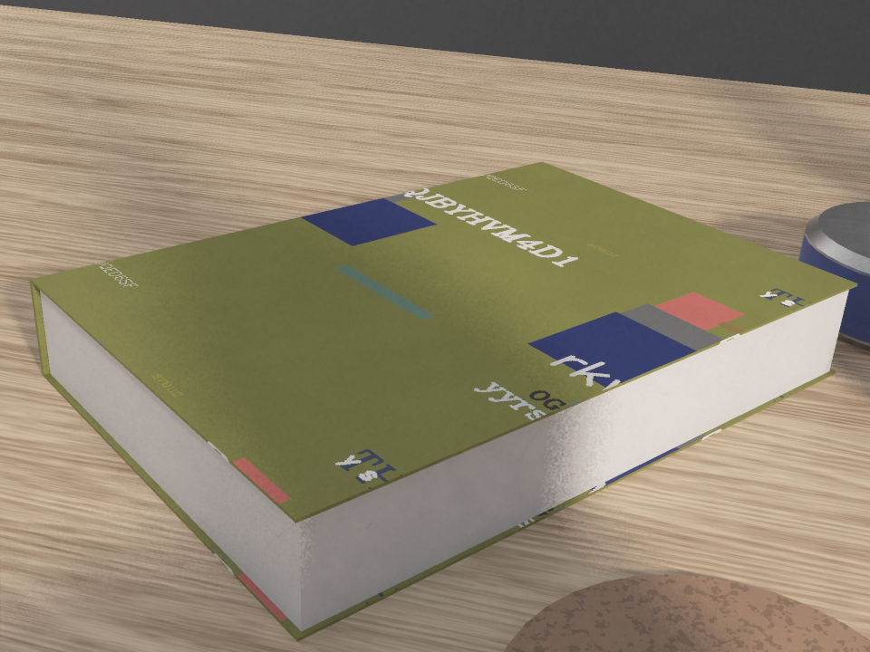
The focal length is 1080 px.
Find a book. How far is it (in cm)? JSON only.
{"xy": [423, 371], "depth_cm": 30.2}
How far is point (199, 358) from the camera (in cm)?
30.3
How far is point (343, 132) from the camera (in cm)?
62.2
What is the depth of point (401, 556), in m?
0.270
